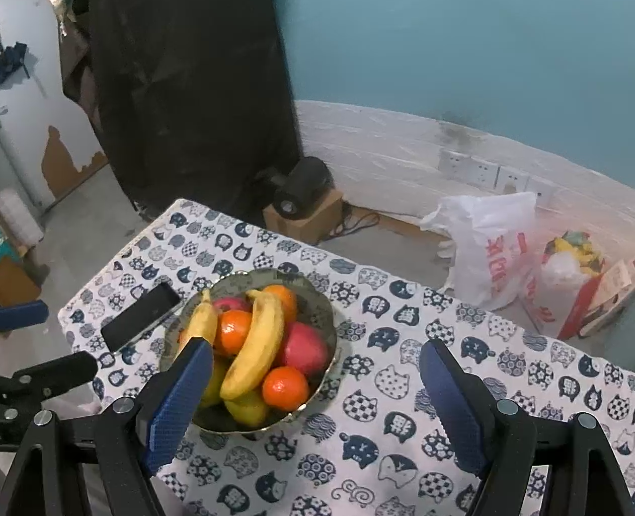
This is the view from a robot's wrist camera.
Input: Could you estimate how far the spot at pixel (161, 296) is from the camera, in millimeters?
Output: ~495 mm.
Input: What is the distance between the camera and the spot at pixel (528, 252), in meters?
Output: ~0.677 m.
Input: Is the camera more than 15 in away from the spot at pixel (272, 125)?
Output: Yes.
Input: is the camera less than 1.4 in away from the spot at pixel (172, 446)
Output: No.
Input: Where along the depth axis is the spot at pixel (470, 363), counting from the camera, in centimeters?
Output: ~33.7 cm.
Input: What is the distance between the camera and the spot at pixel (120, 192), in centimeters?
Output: ~166.5 cm.
